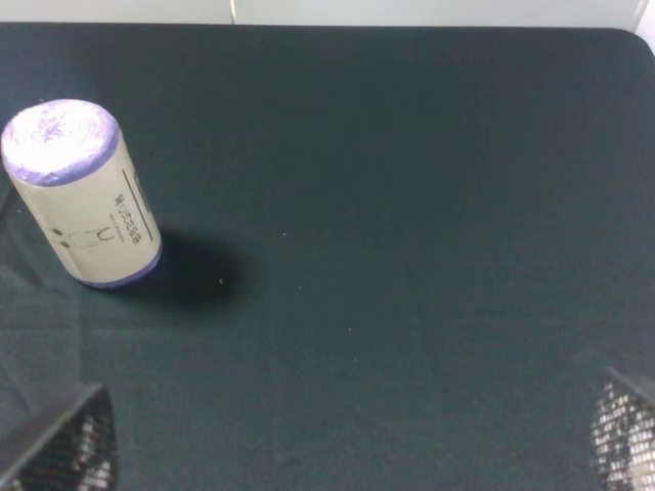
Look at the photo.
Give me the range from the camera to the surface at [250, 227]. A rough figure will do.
0.47 m
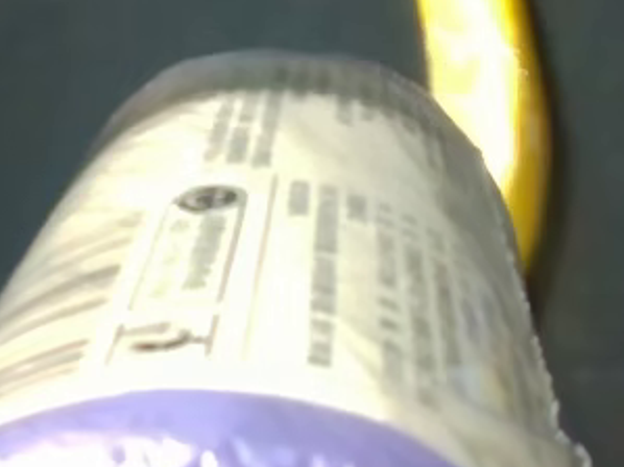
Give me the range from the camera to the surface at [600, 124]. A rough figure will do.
0.40 m
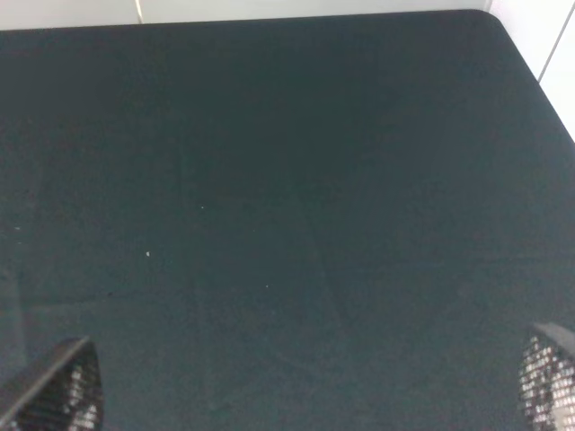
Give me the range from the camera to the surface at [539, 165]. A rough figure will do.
0.51 m
